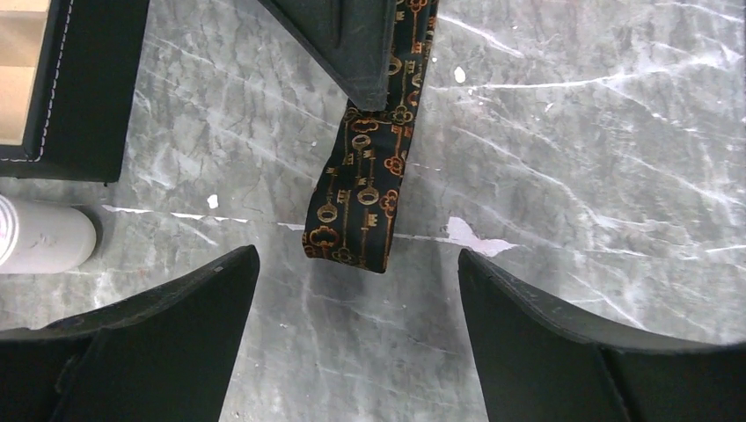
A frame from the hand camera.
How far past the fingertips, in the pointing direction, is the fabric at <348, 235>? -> About 0.010m.
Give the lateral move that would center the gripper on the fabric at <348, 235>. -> 0.003m left.
